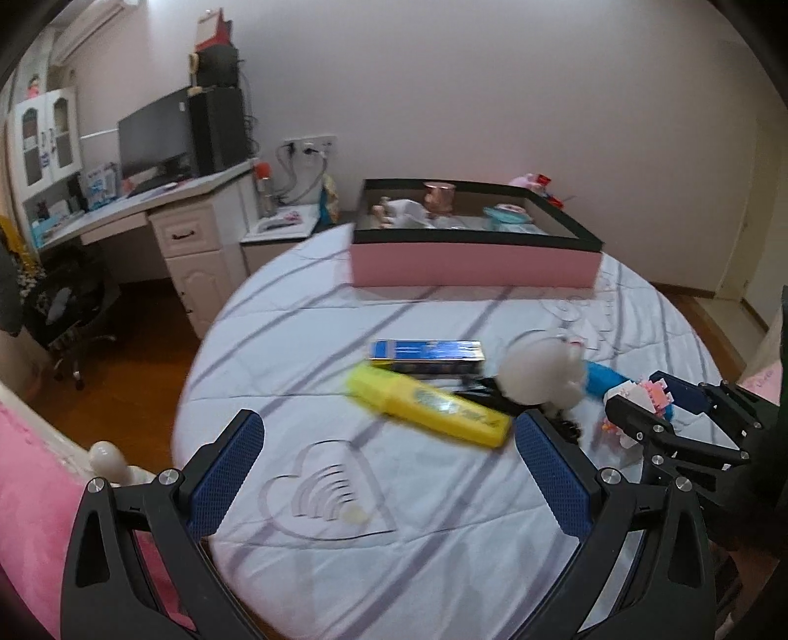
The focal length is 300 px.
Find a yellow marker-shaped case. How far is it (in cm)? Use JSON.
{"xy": [429, 409], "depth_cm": 17.1}
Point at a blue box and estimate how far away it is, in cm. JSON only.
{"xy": [426, 356], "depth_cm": 20.6}
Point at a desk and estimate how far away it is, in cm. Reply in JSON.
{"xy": [163, 212], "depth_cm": 83.0}
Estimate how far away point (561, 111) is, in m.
1.03
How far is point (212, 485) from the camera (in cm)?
6.7
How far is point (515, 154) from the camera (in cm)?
121.2
